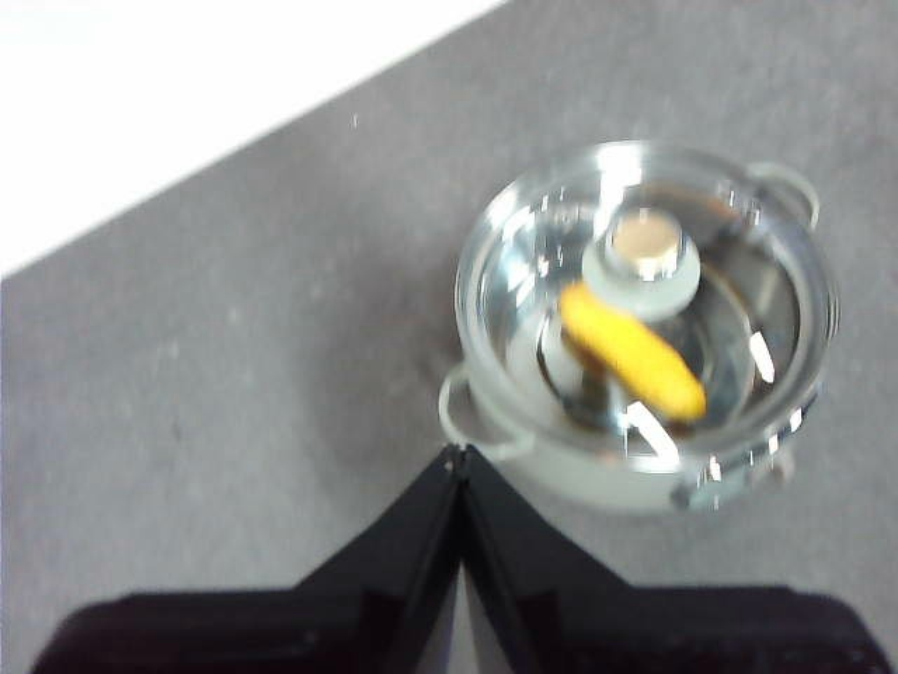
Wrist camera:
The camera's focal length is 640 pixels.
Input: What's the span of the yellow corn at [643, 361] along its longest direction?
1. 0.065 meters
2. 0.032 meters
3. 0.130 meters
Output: 3.
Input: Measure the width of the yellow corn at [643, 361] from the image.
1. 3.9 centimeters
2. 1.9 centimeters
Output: 1.
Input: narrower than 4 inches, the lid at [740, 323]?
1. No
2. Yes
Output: 1.
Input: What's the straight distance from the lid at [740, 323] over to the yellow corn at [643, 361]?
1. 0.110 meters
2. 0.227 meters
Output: 1.
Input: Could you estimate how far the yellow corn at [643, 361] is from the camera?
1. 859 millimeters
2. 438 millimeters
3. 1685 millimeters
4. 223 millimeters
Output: 2.
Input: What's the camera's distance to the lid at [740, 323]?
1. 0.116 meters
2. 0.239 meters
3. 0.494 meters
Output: 3.
